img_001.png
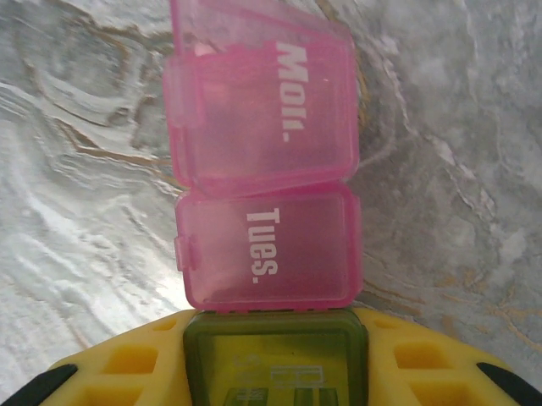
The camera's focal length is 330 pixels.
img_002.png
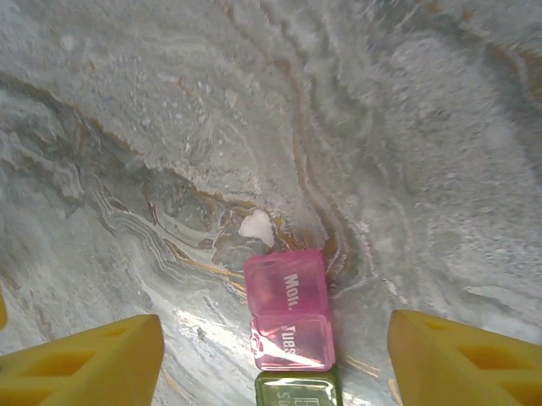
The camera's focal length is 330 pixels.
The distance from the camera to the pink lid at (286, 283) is 6 inches.
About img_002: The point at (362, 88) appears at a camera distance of 7 inches.
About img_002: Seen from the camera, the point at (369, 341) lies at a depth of 7 inches.
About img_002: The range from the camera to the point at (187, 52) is 8 inches.
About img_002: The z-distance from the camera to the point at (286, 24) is 7 inches.
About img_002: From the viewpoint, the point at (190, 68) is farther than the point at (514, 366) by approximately 5 inches.
